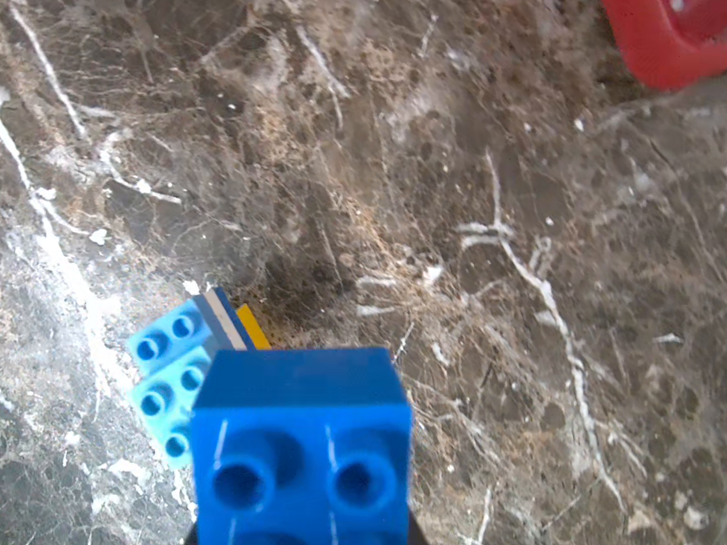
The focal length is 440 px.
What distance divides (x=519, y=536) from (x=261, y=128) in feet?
0.951

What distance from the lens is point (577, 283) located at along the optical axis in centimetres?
29.1

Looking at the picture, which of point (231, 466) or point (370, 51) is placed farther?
point (370, 51)

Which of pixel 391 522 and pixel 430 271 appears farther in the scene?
pixel 430 271

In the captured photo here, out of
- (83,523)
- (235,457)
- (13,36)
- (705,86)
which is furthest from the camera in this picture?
(705,86)

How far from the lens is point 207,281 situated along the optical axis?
0.258m

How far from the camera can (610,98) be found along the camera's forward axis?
0.941 ft

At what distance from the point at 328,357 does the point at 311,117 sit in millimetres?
213

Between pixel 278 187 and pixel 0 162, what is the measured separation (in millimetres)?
169

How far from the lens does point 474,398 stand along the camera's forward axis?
0.937 ft

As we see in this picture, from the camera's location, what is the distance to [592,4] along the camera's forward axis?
282mm

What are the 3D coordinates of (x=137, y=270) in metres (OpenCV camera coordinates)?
(-0.139, -0.001, 0.251)

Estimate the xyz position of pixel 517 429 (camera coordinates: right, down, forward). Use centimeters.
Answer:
(9.4, 9.2, 29.1)

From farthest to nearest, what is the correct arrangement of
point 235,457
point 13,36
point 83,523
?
point 83,523, point 13,36, point 235,457

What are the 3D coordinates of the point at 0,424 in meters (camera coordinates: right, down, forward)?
(-0.229, 0.090, 0.245)

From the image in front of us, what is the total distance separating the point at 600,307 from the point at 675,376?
64 mm

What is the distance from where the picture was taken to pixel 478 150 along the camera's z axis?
277 millimetres

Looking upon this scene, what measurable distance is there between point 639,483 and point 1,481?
406 mm

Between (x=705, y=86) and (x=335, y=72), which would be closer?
(x=335, y=72)

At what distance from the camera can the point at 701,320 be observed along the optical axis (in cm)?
30.3

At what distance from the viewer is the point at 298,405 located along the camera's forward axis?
0.063 m

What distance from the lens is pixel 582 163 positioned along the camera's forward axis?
11.29 inches

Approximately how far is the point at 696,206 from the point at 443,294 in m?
0.162
